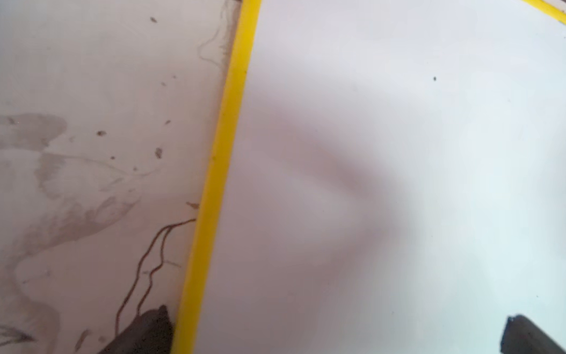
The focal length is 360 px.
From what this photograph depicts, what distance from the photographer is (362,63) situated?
0.13 metres

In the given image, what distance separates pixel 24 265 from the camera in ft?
0.33

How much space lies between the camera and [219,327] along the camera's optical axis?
0.367 ft

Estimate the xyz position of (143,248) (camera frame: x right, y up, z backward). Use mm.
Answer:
(-36, -17, -107)

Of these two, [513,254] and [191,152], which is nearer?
[191,152]

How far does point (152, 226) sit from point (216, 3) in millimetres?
65

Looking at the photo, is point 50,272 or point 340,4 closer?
point 50,272

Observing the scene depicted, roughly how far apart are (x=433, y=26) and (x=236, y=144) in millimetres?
93

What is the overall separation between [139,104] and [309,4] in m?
0.06

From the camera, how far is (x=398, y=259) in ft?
0.42

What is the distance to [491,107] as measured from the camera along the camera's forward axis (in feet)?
0.47

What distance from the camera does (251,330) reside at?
114 millimetres

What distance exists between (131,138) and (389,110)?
0.09 m

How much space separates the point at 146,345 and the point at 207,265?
23mm

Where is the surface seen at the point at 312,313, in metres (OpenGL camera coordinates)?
(0.011, -0.039, -0.120)

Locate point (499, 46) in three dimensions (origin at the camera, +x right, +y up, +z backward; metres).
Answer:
(0.100, 0.056, -0.148)

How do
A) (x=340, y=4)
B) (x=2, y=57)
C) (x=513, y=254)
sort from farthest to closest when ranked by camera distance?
1. (x=513, y=254)
2. (x=340, y=4)
3. (x=2, y=57)

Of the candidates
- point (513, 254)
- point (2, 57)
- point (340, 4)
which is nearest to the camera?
point (2, 57)

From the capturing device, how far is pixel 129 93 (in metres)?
0.11

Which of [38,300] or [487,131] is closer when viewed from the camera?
[38,300]

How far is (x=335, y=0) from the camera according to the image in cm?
12.5

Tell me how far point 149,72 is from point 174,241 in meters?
0.04

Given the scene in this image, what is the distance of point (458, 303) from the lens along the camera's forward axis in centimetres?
13.7
